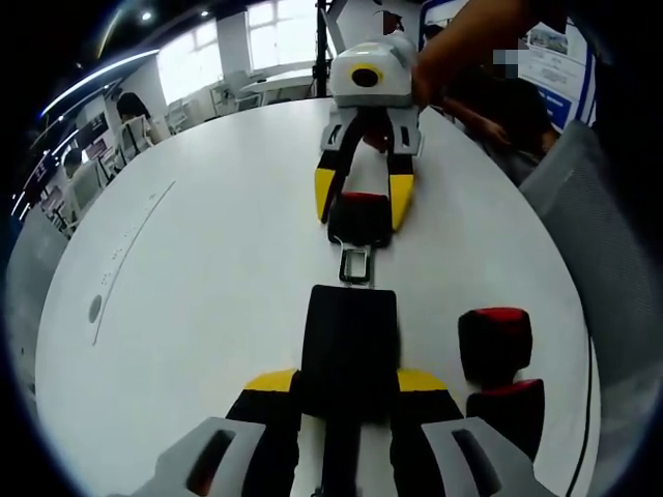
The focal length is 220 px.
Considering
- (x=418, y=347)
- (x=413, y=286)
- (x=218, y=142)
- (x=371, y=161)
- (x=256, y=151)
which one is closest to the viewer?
(x=418, y=347)

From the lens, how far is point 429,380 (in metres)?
0.08

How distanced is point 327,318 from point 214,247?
0.14 metres

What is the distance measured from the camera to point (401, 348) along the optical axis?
13.1cm

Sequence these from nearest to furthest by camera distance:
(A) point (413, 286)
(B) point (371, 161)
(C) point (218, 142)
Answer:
1. (A) point (413, 286)
2. (B) point (371, 161)
3. (C) point (218, 142)

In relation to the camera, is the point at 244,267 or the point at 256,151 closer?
the point at 244,267

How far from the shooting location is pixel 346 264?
0.17 m

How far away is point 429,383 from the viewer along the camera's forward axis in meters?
0.08

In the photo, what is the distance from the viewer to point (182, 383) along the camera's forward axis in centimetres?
11.3

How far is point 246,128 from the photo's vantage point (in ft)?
1.31

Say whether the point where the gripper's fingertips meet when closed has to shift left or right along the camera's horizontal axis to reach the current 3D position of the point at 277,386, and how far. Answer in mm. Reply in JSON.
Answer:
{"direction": "left", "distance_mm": 32}

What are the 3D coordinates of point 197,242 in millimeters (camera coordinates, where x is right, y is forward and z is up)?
(-149, 191, 23)

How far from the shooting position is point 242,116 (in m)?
0.49

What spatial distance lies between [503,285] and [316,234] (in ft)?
0.57

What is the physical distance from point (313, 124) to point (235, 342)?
0.41 metres

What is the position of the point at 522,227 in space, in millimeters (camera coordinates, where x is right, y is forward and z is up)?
(219, 196, 46)

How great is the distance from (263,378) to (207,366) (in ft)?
0.23

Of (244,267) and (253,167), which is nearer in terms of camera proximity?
(244,267)

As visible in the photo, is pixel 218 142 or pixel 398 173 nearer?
pixel 398 173

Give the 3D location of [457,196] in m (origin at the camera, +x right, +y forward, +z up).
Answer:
(0.135, 0.222, 0.081)

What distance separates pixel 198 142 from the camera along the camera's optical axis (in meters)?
0.40

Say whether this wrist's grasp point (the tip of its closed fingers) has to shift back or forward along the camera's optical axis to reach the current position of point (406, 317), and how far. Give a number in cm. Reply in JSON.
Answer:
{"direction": "forward", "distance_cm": 2.8}

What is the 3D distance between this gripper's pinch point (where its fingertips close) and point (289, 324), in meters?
0.05

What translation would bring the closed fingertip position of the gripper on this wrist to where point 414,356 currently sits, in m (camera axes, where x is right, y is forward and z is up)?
(0.044, 0.012, 0.000)

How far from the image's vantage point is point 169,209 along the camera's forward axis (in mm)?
232

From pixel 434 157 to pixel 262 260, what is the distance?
0.909 feet
